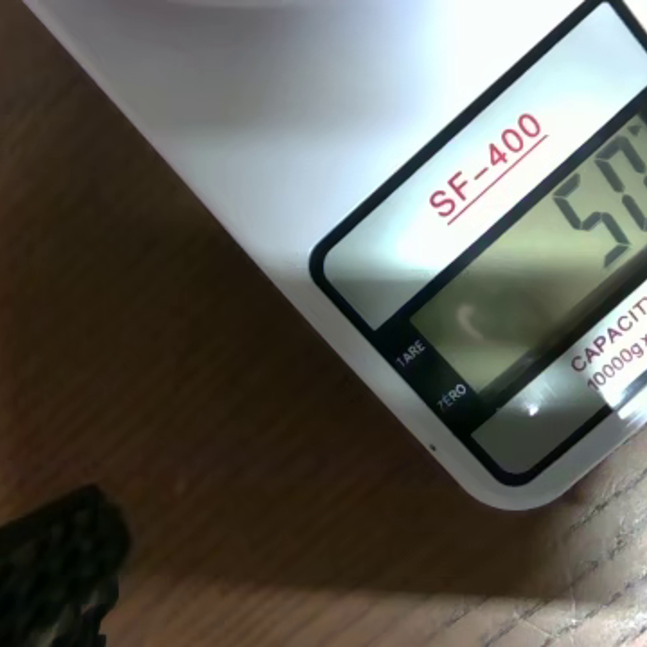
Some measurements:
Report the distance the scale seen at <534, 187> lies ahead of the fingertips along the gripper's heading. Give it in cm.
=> around 2.8cm
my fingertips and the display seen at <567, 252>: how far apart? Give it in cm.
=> around 5.5cm
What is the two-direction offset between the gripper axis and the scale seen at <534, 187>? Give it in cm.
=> 2.3cm right, 5.0cm up
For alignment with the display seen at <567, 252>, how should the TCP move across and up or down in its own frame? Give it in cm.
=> 2.9cm right, 3.9cm up
